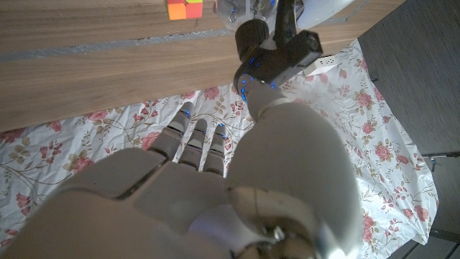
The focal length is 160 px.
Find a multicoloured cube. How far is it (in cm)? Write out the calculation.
Position in the image: (180, 10)
Endpoints: (168, 10), (201, 10)
Size in the image = 201 − 168 = 33 px
Real size ≈ 4.6 cm
Depth = focal length × real size / size in the image = 160 × 4.6 / 33 = 22.3 cm
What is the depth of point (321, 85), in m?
0.795
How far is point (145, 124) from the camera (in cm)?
53.2
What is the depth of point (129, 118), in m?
0.524
